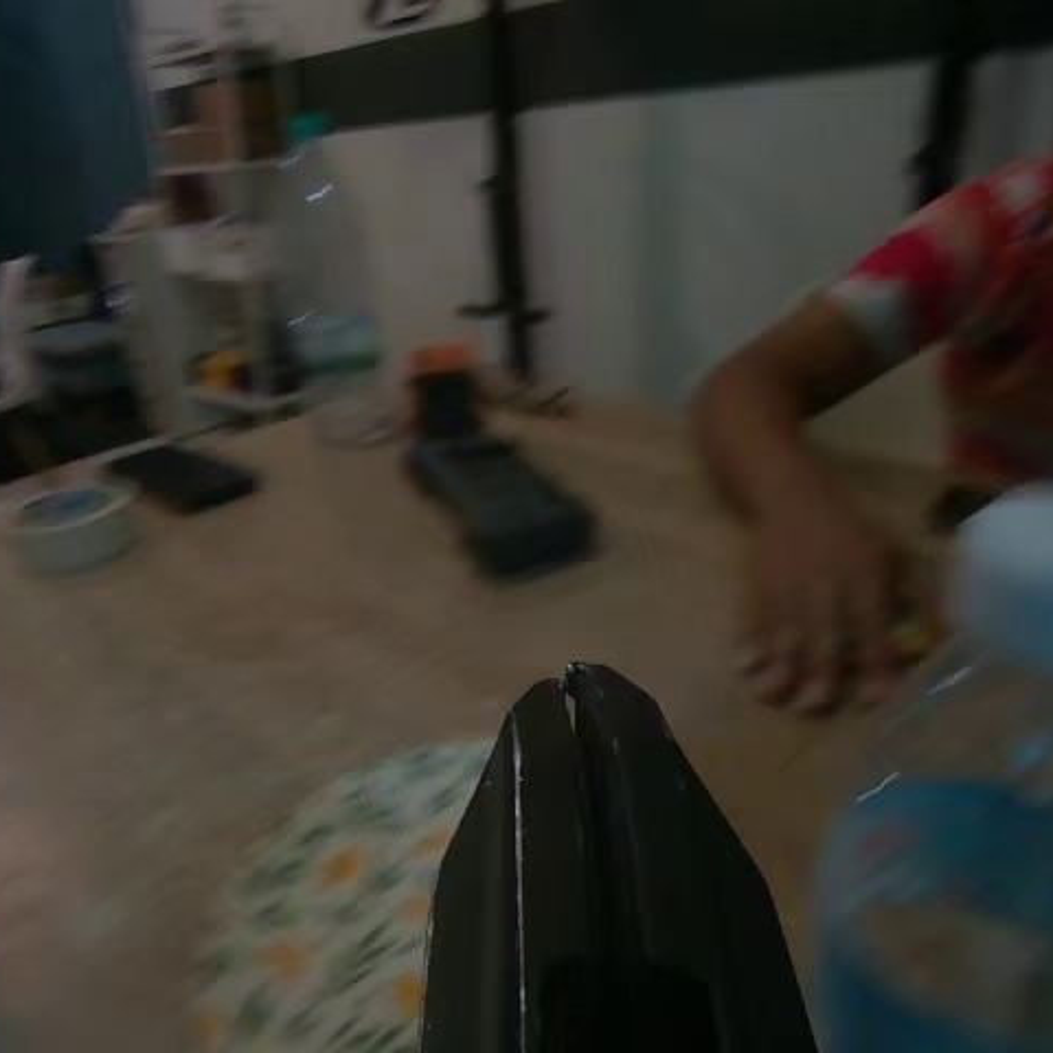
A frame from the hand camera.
Question: In this picture, how far from the camera is the bottle at (334,338)?
A) 121.6 cm B) 229.9 cm C) 34.0 cm D) 64.3 cm
Answer: D

Question: Determine whether the bottle at (334,338) is narrower than 10 cm.
A) No B) Yes
Answer: B

Question: Before I go further, how long is the bottle at (334,338)?
A) 23.1 cm B) 15.1 cm
Answer: A

